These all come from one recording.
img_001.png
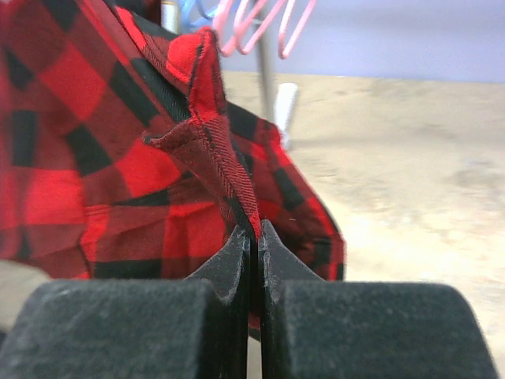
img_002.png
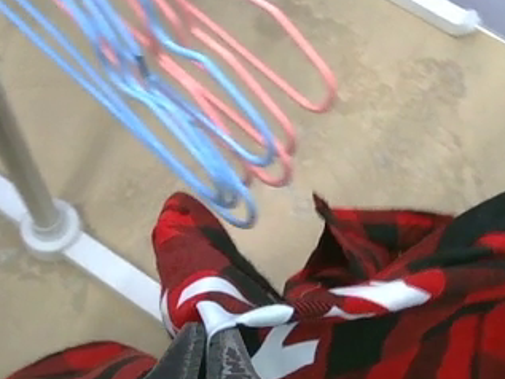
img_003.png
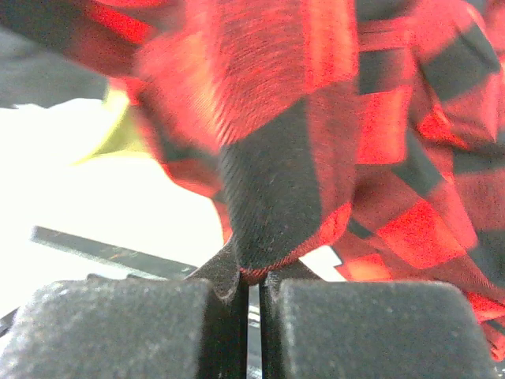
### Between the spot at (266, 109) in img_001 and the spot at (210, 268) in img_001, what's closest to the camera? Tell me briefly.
The spot at (210, 268) in img_001 is nearer the lens.

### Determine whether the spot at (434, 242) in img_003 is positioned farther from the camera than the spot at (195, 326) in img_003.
yes

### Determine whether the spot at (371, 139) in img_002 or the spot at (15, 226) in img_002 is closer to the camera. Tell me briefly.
The spot at (15, 226) in img_002 is nearer the lens.

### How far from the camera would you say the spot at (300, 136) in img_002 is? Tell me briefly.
The depth is 27.7 inches.

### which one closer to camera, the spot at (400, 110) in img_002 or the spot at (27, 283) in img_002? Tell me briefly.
That would be the spot at (27, 283) in img_002.

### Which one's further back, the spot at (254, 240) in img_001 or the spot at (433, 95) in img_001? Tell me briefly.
The spot at (433, 95) in img_001 sits farther back.

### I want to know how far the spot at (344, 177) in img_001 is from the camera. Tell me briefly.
It's roughly 22.8 inches from the lens.

